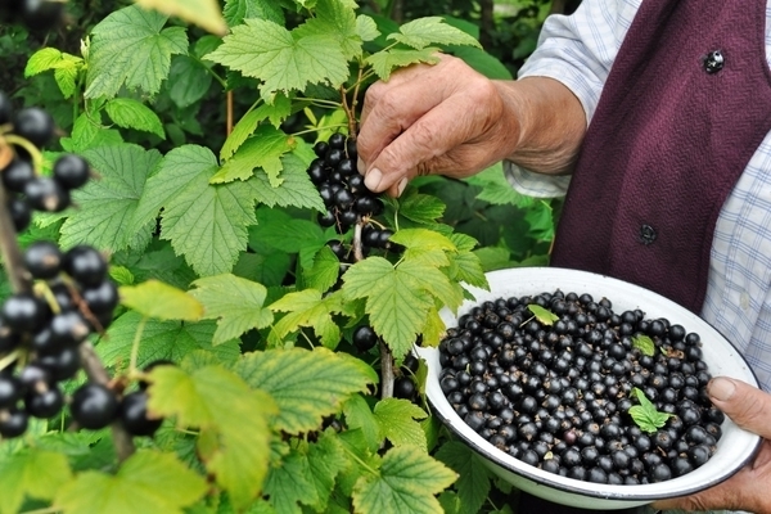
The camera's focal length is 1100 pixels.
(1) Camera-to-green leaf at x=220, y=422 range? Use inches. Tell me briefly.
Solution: The green leaf at x=220, y=422 sits about 19.2 inches away.
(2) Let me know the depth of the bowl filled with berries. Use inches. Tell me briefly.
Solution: Its depth is about 30.9 inches.
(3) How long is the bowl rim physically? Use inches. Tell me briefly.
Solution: It comes to about 8.7 inches.
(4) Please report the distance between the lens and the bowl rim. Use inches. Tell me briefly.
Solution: I'd estimate 27.4 inches.
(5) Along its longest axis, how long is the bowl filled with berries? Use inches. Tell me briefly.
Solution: Roughly 9.9 inches at its longest.
